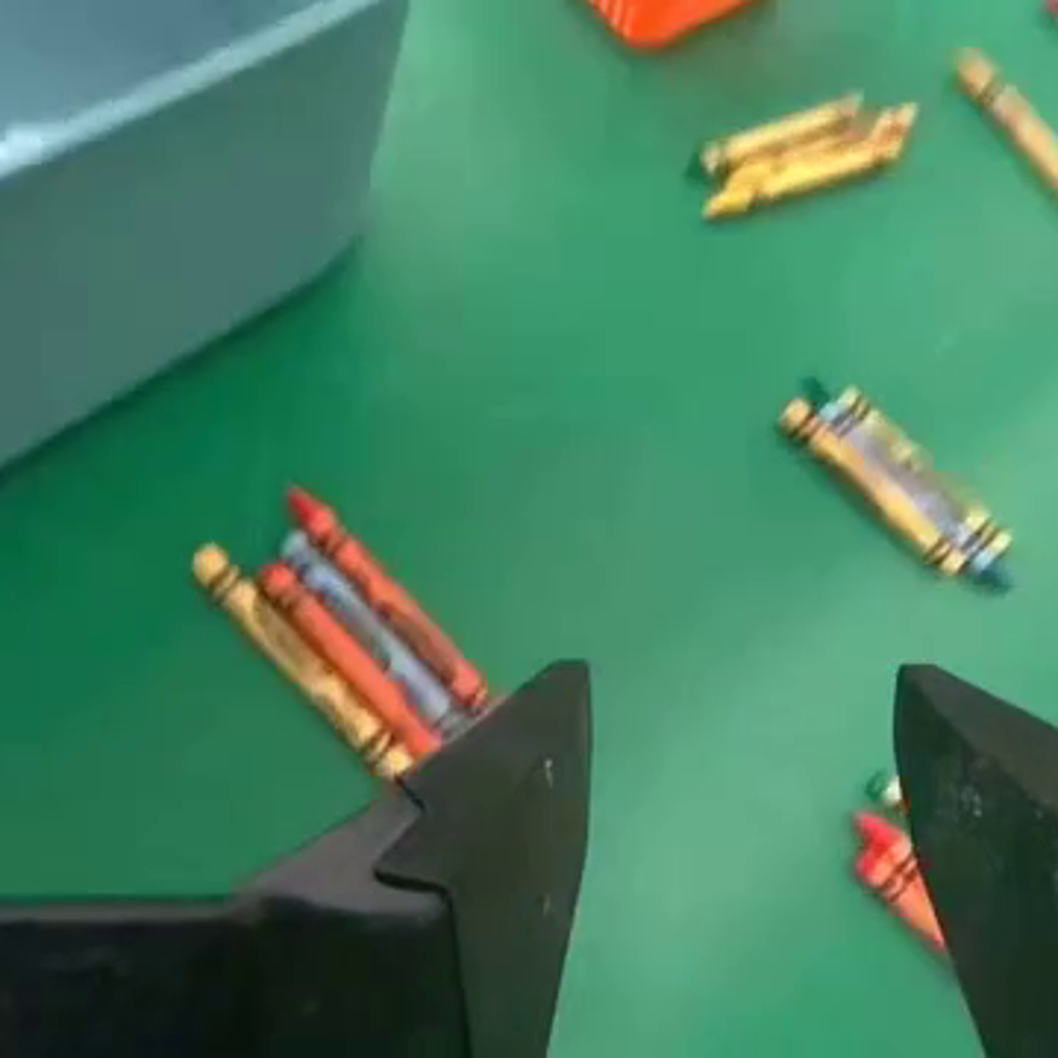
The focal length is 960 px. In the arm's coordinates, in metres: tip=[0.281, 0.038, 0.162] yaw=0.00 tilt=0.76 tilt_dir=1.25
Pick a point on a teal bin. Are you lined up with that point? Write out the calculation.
Teal bin: at (36, 180)
Spot straight below the gripper: (523, 820)
Error right in the picture ≈ -0.108 m
Error up in the picture ≈ 0.098 m
Picture right, in the arm's axes = (cos(yaw), sin(yaw)) = (cos(0.00), sin(0.00)) = (1.000, 0.000)
Picture up, in the arm's axes = (-sin(yaw), cos(yaw)) = (0.000, 1.000)
Move = error right × picture right + error up × picture up = -0.108 × (1.000, 0.000) + 0.098 × (0.000, 1.000) = (-0.108, 0.098) m
Goal = tip + move = (0.281, 0.038) + (-0.108, 0.098) = (0.173, 0.136) m
Length of the move = √((-0.108)² + 0.098²) = 0.146 m
Lined up (within 0.02 m)? 0.146 ≥ 0.02, so no
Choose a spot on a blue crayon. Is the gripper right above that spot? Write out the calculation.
Blue crayon: at (321, 577)
Spot straight below the gripper: (523, 820)
Error right in the picture ≈ -0.060 m
Error up in the picture ≈ 0.064 m
Picture right, in the arm's axes = (cos(yaw), sin(yaw)) = (cos(0.00), sin(0.00)) = (1.000, 0.000)
Picture up, in the arm's axes = (-sin(yaw), cos(yaw)) = (0.000, 1.000)
Move = error right × picture right + error up × picture up = -0.060 × (1.000, 0.000) + 0.064 × (0.000, 1.000) = (-0.060, 0.064) m
Goal = tip + move = (0.281, 0.038) + (-0.060, 0.064) = (0.221, 0.102) m
Length of the move = √((-0.060)² + 0.064²) = 0.088 m
Lined up (within 0.02 m)? 0.088 ≥ 0.02, so no
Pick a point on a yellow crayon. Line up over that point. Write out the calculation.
Yellow crayon: at (230, 589)
Spot straight below the gripper: (523, 820)
Error right in the picture ≈ -0.083 m
Error up in the picture ≈ 0.059 m
Picture right, in the arm's axes = (cos(yaw), sin(yaw)) = (cos(0.00), sin(0.00)) = (1.000, 0.000)
Picture up, in the arm's axes = (-sin(yaw), cos(yaw)) = (0.000, 1.000)
Move = error right × picture right + error up × picture up = -0.083 × (1.000, 0.000) + 0.059 × (0.000, 1.000) = (-0.083, 0.059) m
Goal = tip + move = (0.281, 0.038) + (-0.083, 0.059) = (0.198, 0.097) m
Length of the move = √((-0.083)² + 0.059²) = 0.102 m
Lined up before moving (within 0.02 m)? 0.102 ≥ 0.02, so no
